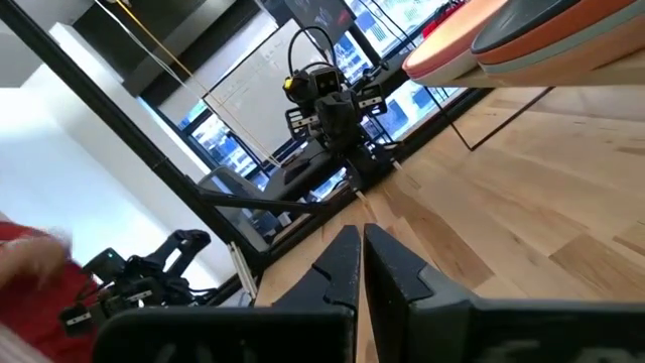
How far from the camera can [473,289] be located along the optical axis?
327 mm

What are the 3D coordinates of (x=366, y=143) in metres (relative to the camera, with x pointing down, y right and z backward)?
(-0.090, 0.087, -0.765)

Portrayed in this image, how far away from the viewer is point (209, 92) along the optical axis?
368.9 cm

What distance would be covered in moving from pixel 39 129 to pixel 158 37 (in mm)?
1487

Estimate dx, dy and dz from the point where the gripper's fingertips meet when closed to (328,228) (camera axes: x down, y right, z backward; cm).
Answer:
(8.8, -1.2, -64.5)

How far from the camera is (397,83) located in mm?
1074

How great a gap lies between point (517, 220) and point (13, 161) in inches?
132.27

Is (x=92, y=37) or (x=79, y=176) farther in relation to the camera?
(x=92, y=37)

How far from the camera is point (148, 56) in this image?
3.610 m

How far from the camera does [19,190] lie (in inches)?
93.67

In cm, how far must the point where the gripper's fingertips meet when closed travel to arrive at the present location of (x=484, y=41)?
23.0

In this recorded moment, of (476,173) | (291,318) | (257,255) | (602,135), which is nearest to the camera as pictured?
(291,318)

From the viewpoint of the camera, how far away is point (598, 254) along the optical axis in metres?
0.267

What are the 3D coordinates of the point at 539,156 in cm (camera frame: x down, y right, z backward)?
(-3.3, 27.3, -42.2)

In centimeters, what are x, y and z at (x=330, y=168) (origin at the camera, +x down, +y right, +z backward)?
(-4.6, 0.4, -112.8)

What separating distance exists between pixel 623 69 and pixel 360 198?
23.62 inches

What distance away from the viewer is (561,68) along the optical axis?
8.01 inches

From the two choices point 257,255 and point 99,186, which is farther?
point 99,186

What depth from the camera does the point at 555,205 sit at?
34.0 cm

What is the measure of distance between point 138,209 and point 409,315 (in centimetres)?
366.1

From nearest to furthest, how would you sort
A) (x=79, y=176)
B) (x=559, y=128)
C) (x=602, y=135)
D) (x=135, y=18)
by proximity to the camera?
(x=602, y=135) < (x=559, y=128) < (x=79, y=176) < (x=135, y=18)

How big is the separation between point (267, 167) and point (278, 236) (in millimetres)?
3030

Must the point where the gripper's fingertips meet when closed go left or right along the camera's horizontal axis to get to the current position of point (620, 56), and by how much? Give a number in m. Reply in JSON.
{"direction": "right", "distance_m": 0.148}

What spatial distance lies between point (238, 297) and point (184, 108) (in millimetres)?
3573

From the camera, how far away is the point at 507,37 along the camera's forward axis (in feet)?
0.702

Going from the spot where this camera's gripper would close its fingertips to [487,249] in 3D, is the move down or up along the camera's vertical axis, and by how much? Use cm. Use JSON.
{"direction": "down", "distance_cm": 5.5}

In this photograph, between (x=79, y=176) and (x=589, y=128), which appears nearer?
(x=589, y=128)
